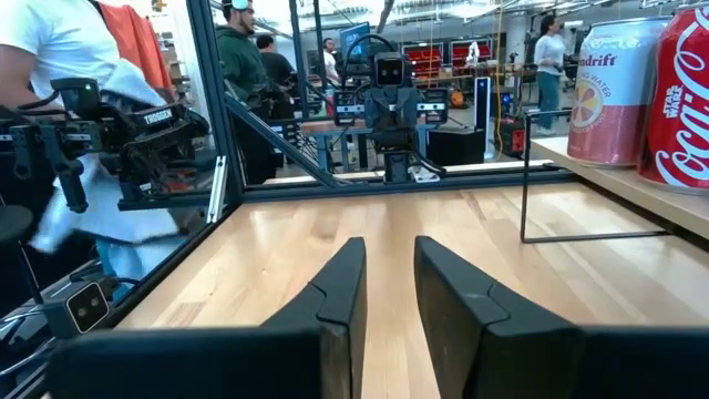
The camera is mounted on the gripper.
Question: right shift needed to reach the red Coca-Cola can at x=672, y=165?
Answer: yes

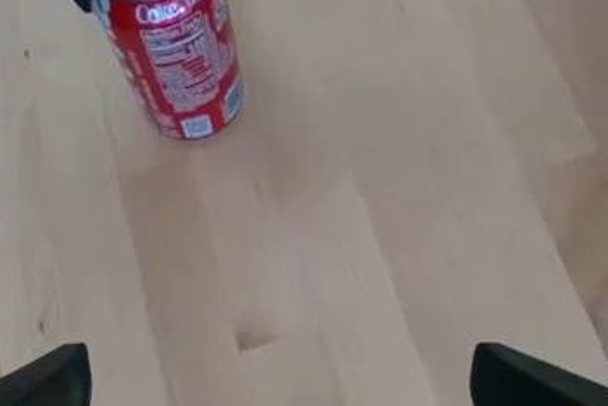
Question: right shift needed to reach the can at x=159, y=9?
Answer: no

